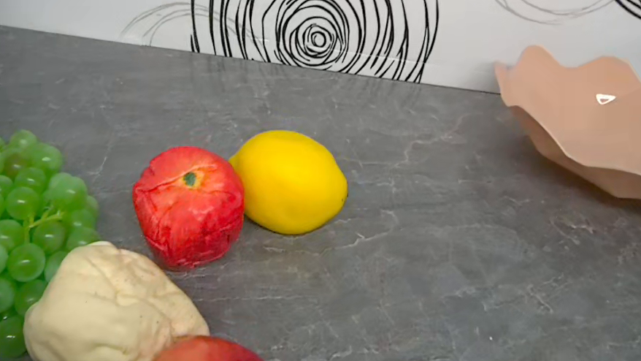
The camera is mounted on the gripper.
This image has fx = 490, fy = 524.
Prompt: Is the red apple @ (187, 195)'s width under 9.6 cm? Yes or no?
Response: Yes

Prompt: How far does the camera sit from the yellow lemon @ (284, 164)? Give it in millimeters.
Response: Around 343 mm

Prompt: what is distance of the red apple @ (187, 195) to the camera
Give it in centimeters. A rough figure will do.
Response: Around 29 cm

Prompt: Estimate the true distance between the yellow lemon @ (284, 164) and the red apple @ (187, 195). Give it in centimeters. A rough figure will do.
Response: Around 8 cm

